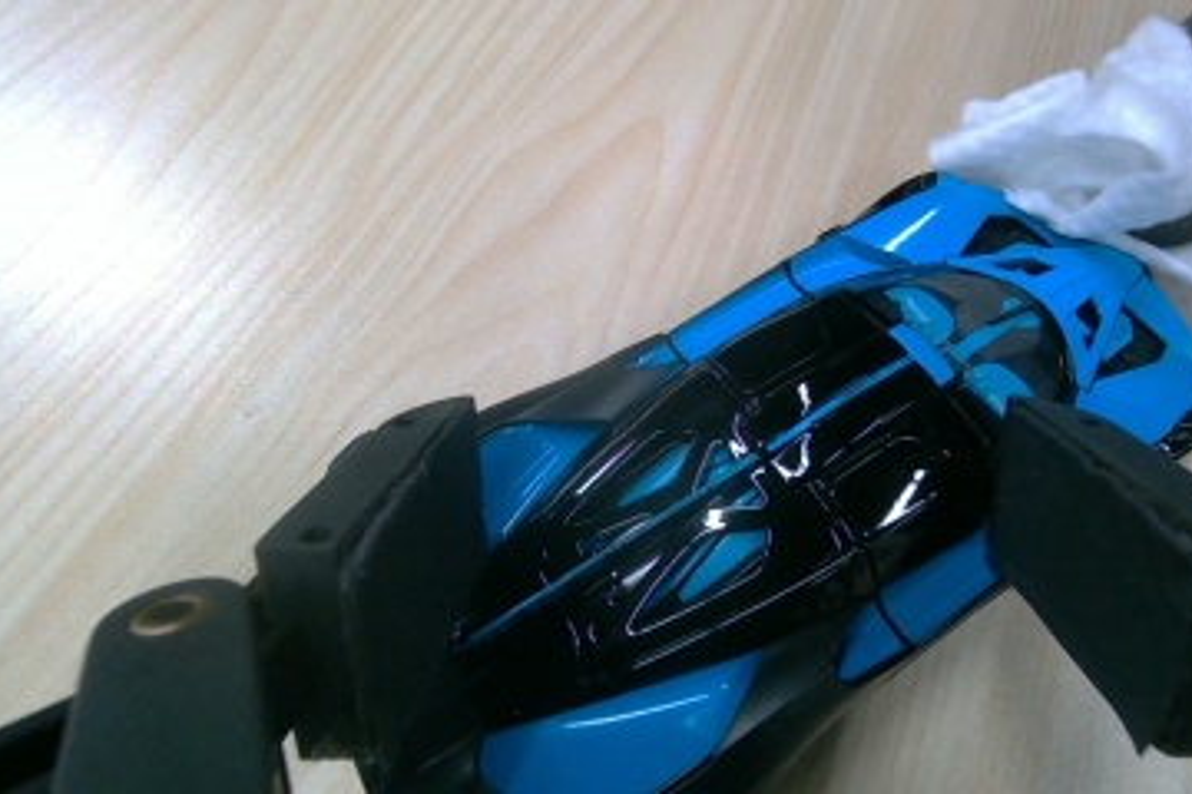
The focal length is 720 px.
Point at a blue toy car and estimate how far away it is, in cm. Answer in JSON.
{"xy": [740, 481], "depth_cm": 9.9}
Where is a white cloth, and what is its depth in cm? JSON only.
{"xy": [1091, 143], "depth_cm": 11.0}
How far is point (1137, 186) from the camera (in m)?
0.108
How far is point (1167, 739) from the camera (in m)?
0.062
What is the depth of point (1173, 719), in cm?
6.2
